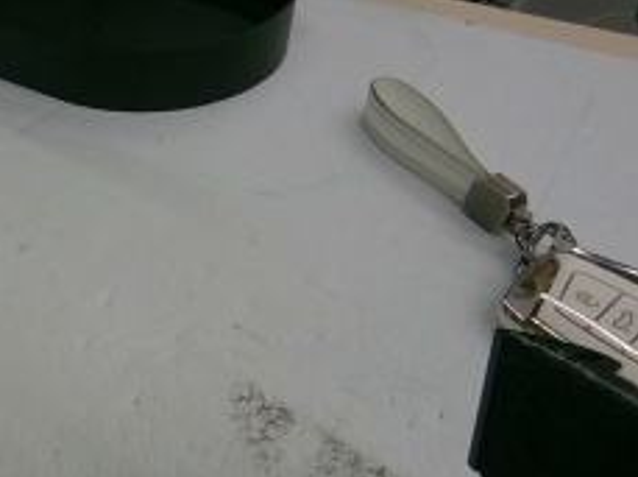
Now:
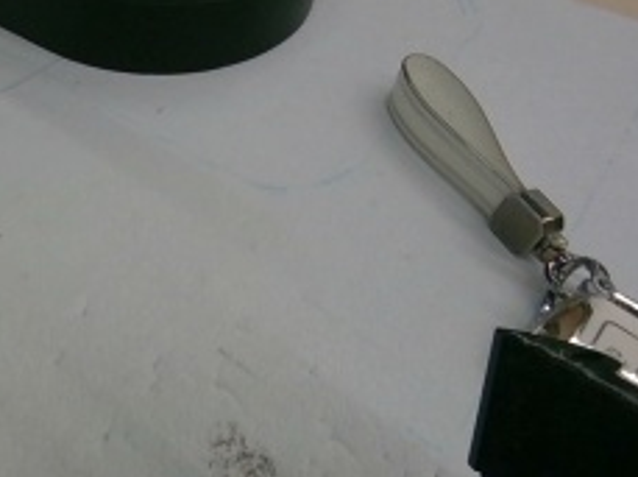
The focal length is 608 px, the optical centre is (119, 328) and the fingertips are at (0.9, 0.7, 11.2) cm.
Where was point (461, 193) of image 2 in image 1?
[434, 186]
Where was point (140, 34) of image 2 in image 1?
[138, 77]
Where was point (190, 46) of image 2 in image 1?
[182, 85]
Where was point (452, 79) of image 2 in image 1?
[416, 95]
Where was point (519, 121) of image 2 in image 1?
[479, 128]
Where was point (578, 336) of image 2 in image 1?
[550, 288]
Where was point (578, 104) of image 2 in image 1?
[528, 112]
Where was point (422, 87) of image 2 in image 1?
[389, 102]
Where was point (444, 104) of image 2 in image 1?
[410, 114]
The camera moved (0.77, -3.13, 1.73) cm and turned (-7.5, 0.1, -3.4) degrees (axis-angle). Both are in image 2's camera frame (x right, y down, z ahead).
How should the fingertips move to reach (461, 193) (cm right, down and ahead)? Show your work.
Match in image 1: (434, 186)
Lens distortion: small
Without the rotation = (434, 186) rotated by (7.5, -0.1, 3.4) degrees = (455, 119)
Parallax in y = 119 - 193 = -74 px
Pixels from centre = 119 - 328 = -209 px
Depth = (focal length * move down - pixels from centre * move ahead) / parallax = (608 * (-3.13) - (-209) * 1.73) / (-74) = (-1903.04 - (-361.57)) / (-74) = -1541.47 / (-74) = 20.8 cm
Right of the camera = (x - centre x) * depth / focal length = (461 - 119) * 20.8 / 608 = 11.7 cm
Down from the camera = (y - centre y) * depth / focal length = (193 - 328) * 20.8 / 608 = -4.6 cm
From the fingertips = (right, down, depth) - fingertips = (11.7, -4.6, 20.8) - (0.9, 0.7, 11.2) = (10.8, -5.3, 9.6) cm
Would the fingertips close on that exact spot? no
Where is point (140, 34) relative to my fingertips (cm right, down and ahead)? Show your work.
Match in image 1: (138, 77)
Lens distortion: small
Without the rotation = (138, 77) rotated by (7.5, -0.1, 3.4) degrees = (156, -20)
Parallax in y = -20 - 34 = -54 px
Pixels from centre = -20 - 328 = -348 px
Depth = (focal length * move down - pixels from centre * move ahead) / parallax = (608 * (-3.13) - (-348) * 1.73) / (-54) = (-1903.04 - (-602.04)) / (-54) = -1301 / (-54) = 24.1 cm
Right of the camera = (x - centre x) * depth / focal length = (140 - 119) * 24.1 / 608 = 0.8 cm
Down from the camera = (y - centre y) * depth / focal length = (34 - 328) * 24.1 / 608 = -11.7 cm
From the fingertips = (right, down, depth) - fingertips = (0.8, -11.7, 24.1) - (0.9, 0.7, 11.2) = (-0.1, -12.4, 12.9) cm
Would the fingertips close on that exact spot? no
